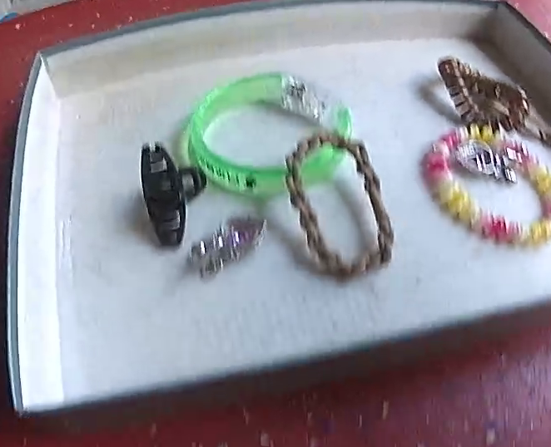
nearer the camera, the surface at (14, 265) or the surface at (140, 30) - the surface at (14, 265)
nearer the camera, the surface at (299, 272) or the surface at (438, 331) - the surface at (438, 331)
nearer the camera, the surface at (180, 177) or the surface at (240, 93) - the surface at (180, 177)
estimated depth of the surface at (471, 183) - 22.9 cm
